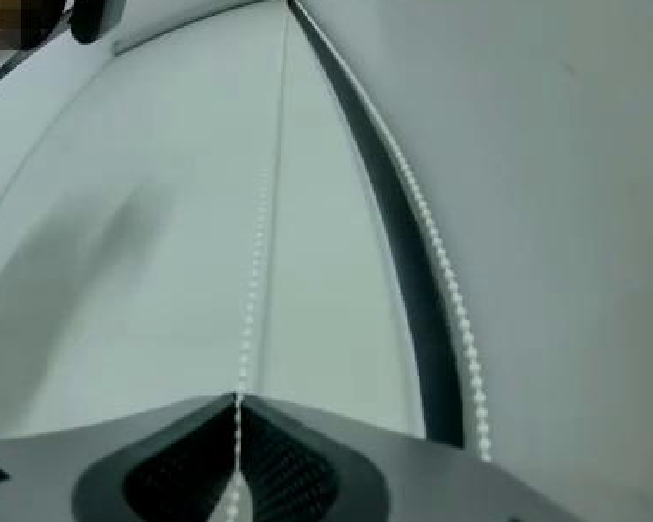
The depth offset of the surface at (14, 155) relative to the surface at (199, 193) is 6.3 centimeters.
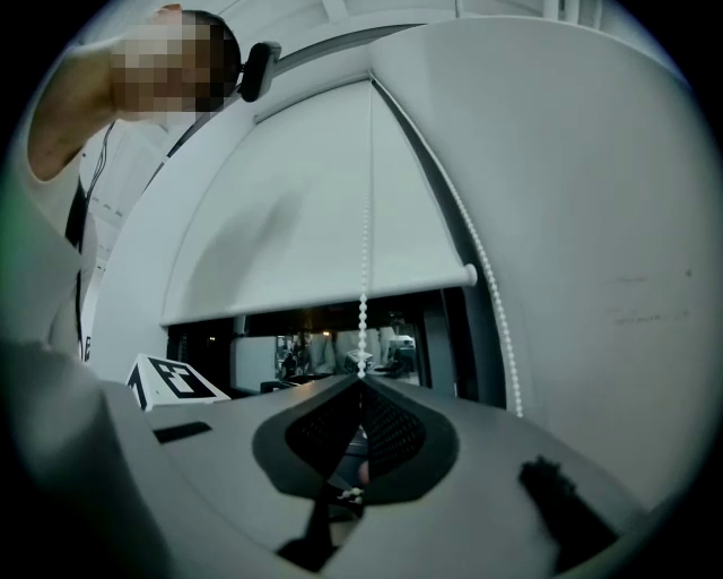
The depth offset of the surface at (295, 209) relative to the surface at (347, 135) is -6.1 centimeters.
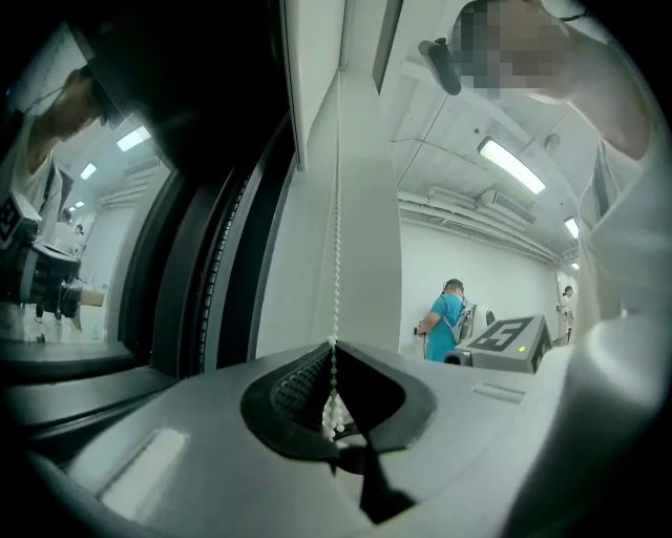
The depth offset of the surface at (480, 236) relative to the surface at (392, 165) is 180.0 centimeters.
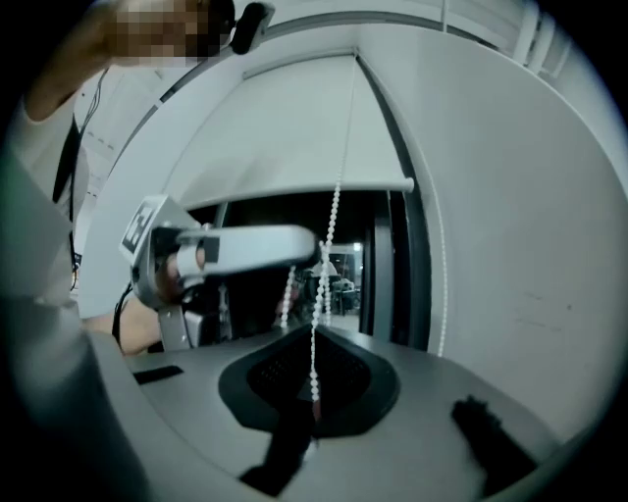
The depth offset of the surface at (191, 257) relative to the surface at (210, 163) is -24.3 centimeters.
